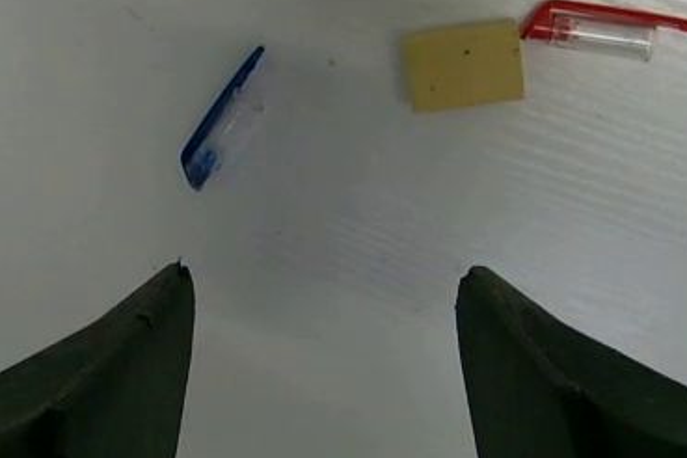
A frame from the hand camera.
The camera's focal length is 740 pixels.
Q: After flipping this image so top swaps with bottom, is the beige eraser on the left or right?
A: Right.
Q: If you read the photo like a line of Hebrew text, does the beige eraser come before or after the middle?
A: Before.
